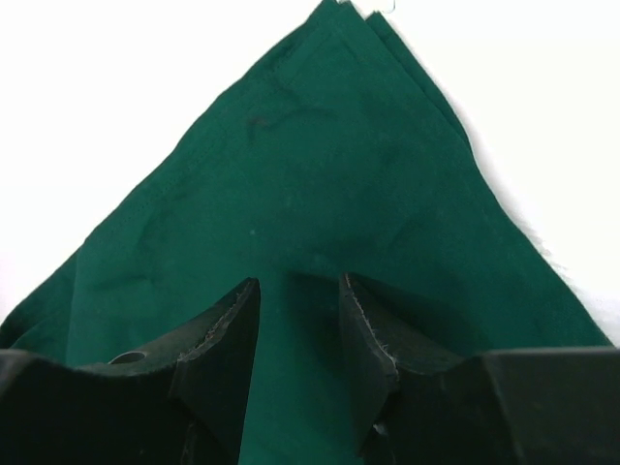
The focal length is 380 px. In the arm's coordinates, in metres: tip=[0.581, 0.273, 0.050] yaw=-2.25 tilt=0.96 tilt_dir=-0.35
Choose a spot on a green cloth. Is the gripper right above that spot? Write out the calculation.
Green cloth: pixel (327, 167)
Where the gripper would land: (306, 282)
Offset right in the picture ≈ 0.012 m
Offset up in the picture ≈ 0.046 m
Picture right, in the arm's axes = (cos(yaw), sin(yaw)) = (cos(-2.25), sin(-2.25)) = (-0.628, -0.778)
Picture up, in the arm's axes = (-sin(yaw), cos(yaw)) = (0.778, -0.628)
Move = offset right × picture right + offset up × picture up = 0.012 × (-0.628, -0.778) + 0.046 × (0.778, -0.628) = (0.028, -0.038) m
Target = tip + move = (0.581, 0.273) + (0.028, -0.038) = (0.609, 0.235) m
Distance to move = √(0.028² + (-0.038)²) = 0.047 m
Lined up (within 0.02 m)? 0.047 ≥ 0.02, so no
